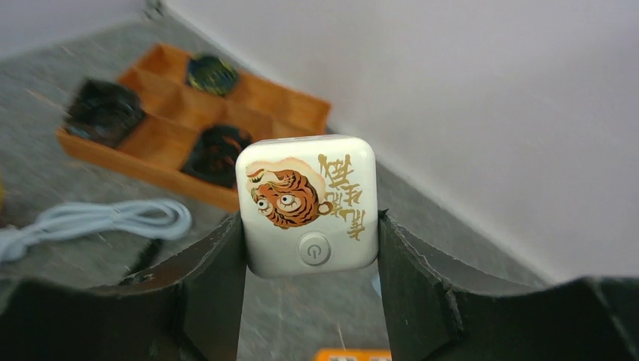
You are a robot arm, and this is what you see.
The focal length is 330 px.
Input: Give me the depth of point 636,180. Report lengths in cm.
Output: The camera sees point 636,180 at a depth of 41.7cm.
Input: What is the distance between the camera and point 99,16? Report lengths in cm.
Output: Looking through the camera, point 99,16 is about 70.2cm away.
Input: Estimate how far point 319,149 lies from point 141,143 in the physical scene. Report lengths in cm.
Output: A string stretched from point 141,143 to point 319,149 would measure 46.2cm.
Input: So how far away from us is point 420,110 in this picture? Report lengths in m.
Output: From the lens, point 420,110 is about 0.542m away.
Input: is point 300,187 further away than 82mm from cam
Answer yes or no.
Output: Yes
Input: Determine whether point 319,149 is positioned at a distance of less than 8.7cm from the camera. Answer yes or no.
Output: No
